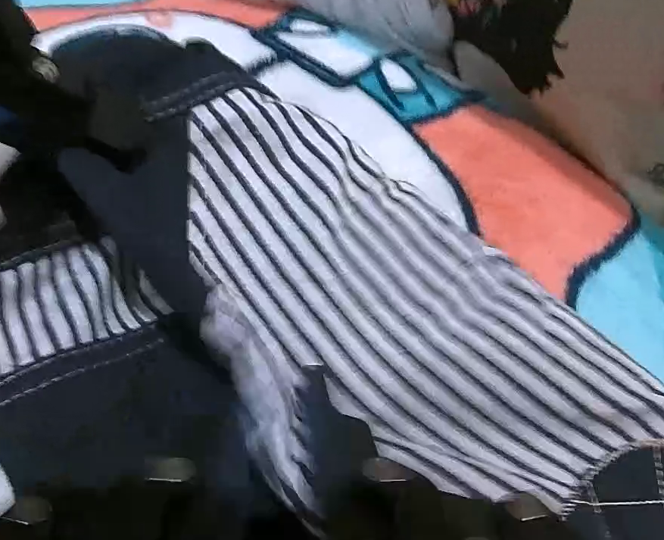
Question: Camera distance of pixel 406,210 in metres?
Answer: The depth is 0.166m.

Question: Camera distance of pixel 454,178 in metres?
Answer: The depth is 0.225m.

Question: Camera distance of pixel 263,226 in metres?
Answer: The depth is 0.157m.

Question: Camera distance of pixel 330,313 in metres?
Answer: The depth is 0.144m.

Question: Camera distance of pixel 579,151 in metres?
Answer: The depth is 0.263m.

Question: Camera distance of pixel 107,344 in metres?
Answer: The depth is 0.122m.

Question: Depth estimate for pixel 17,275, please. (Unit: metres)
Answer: Roughly 0.128m from the viewpoint.

